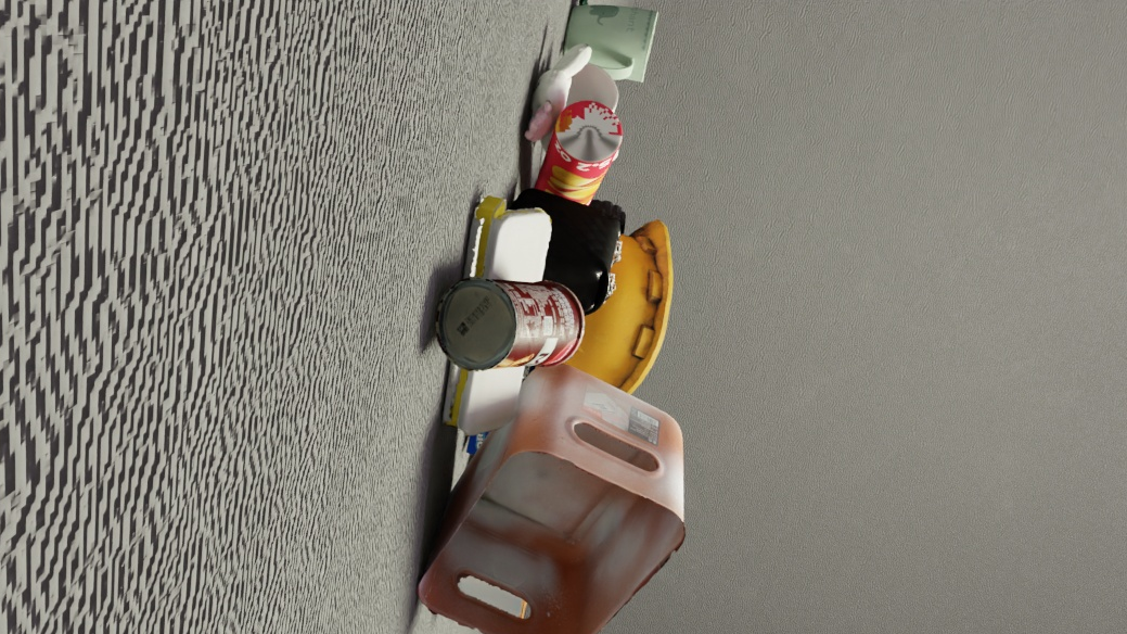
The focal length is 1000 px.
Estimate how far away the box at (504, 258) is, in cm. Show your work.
Edge pixels: (503, 199), (465, 435)
Real span ≈ 20.6 cm
Apparent span = √((503 − 465)² + (435 − 199)²) = 239 px
Distance = focal length × real span / apparent span = 1000 × 20.6 / 239 = 86.2 cm
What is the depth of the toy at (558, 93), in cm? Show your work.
Edge pixels: (580, 44), (528, 141)
Real span ≈ 11.3 cm
Apparent span = √((580 − 528)² + (141 − 44)²) = 110 px
Distance = focal length × real span / apparent span = 1000 × 11.3 / 110 = 102.7 cm
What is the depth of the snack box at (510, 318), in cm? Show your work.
Edge pixels: (436, 324), (584, 324)
Real span ≈ 11.5 cm
Apparent span = 584 − 436 = 148 px
Distance = focal length × real span / apparent span = 1000 × 11.5 / 148 = 77.7 cm
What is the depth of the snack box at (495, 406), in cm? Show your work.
Edge pixels: (470, 372), (470, 456)
Real span ≈ 10.1 cm
Apparent span = 456 − 372 = 84 px
Distance = focal length × real span / apparent span = 1000 × 10.1 / 84 = 120.2 cm
